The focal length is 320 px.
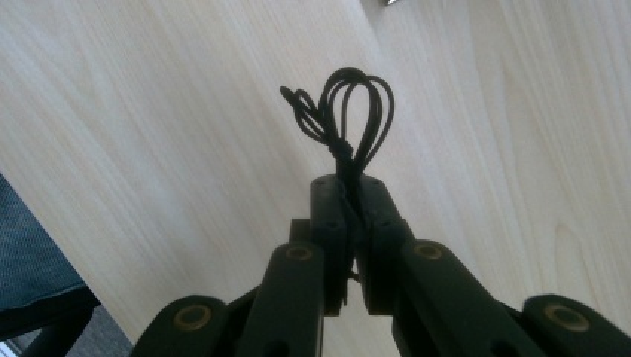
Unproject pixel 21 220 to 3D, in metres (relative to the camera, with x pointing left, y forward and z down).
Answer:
(0.180, 0.197, 0.025)

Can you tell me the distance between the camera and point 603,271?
20.4cm

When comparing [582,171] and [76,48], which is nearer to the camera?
[76,48]

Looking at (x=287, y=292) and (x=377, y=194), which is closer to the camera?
(x=287, y=292)

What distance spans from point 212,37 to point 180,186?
2.99 inches

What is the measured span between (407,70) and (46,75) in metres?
0.175

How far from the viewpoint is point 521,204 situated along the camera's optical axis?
18.9 centimetres

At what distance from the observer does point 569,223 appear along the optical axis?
19.3 centimetres

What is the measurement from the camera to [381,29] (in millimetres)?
160

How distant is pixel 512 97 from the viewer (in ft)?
0.559

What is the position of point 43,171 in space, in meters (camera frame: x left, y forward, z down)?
(0.137, 0.162, -0.004)

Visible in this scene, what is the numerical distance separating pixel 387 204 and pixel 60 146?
16.5 cm

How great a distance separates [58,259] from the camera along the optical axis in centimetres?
21.1

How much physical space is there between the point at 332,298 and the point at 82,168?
0.498ft

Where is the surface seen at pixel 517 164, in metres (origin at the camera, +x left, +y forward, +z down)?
(-0.114, 0.181, -0.009)

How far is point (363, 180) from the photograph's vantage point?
0.344 feet

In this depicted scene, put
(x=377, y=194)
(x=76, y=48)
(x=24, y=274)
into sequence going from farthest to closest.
(x=24, y=274)
(x=76, y=48)
(x=377, y=194)

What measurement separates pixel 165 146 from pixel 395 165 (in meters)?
0.121

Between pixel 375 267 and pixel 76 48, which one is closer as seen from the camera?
pixel 375 267

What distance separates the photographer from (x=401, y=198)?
0.600ft

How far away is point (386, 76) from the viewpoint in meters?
0.166

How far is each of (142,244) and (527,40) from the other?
23.0 centimetres

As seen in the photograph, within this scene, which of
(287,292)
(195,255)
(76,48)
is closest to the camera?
(287,292)
